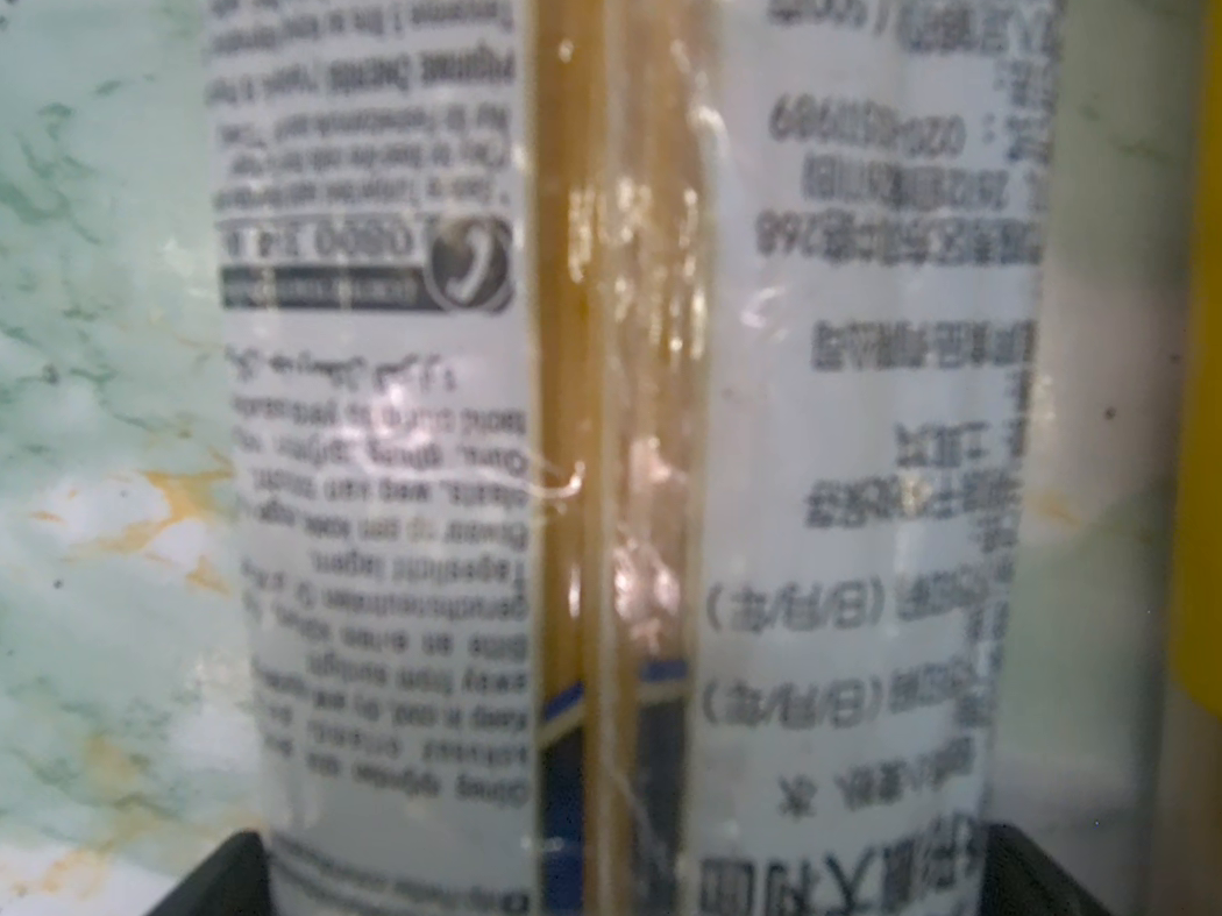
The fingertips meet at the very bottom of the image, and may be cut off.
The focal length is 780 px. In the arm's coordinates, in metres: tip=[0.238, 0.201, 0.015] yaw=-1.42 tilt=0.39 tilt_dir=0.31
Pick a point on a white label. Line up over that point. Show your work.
White label: at (903, 380)
Spot straight below the gripper: (608, 847)
Error right in the image ≈ 0.024 m
Error up in the image ≈ 0.057 m
Image right, in the arm's axes = (cos(yaw), sin(yaw)) = (cos(-1.42), sin(-1.42)) = (0.150, -0.989)
Image up, in the arm's axes = (-sin(yaw), cos(yaw)) = (0.989, 0.150)
Move = error right · image right + error up · image up = 0.024 · (0.150, -0.989) + 0.057 · (0.989, 0.150) = (0.060, -0.015) m
New position = tip + move = (0.238, 0.201) + (0.060, -0.015) = (0.298, 0.186) m
Distance to move = √(0.060² + (-0.015)²) = 0.062 m
Lined up to begin with (within 0.02 m)? 0.062 ≥ 0.02, so no
